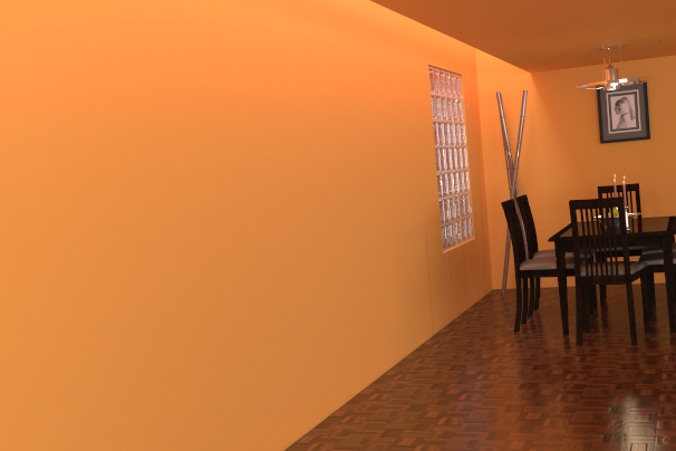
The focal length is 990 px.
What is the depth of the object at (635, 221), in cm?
614.3
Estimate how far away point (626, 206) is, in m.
5.841
